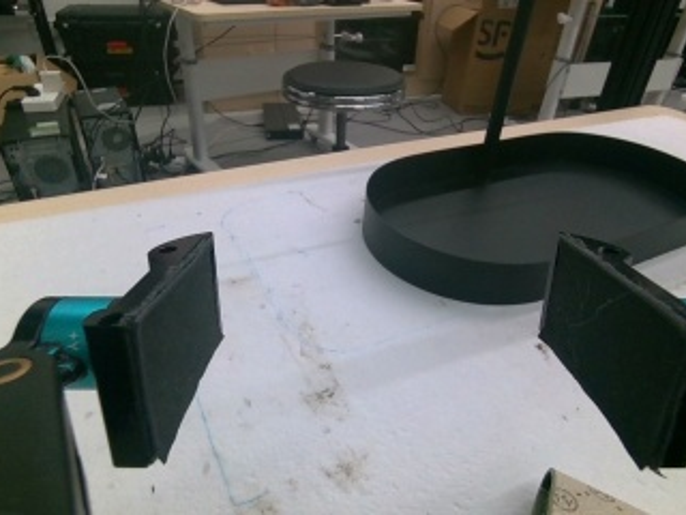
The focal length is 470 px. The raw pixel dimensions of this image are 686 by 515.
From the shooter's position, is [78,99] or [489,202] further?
[78,99]

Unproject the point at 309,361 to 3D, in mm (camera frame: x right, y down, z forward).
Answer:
(-17, 52, 234)

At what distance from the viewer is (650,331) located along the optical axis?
71 millimetres

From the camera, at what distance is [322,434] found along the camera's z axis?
200mm

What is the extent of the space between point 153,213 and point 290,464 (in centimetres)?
23.2

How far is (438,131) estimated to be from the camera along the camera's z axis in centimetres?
239.0

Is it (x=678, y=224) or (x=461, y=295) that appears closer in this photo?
(x=461, y=295)

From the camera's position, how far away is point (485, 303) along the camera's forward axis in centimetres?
27.5

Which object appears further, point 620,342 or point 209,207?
point 209,207

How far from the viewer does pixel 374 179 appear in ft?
1.14

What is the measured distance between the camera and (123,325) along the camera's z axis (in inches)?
2.63

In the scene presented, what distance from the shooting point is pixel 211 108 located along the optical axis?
2350mm

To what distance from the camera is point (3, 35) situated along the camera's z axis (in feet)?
7.79

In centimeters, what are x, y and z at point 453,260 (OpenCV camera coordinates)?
(6.3, 0.2, 26.4)

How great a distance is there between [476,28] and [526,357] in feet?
8.24

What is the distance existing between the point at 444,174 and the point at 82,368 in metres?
0.36

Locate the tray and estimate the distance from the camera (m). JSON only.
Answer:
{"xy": [444, 267], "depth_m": 0.268}

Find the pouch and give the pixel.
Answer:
[582, 501]

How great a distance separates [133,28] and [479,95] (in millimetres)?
1802
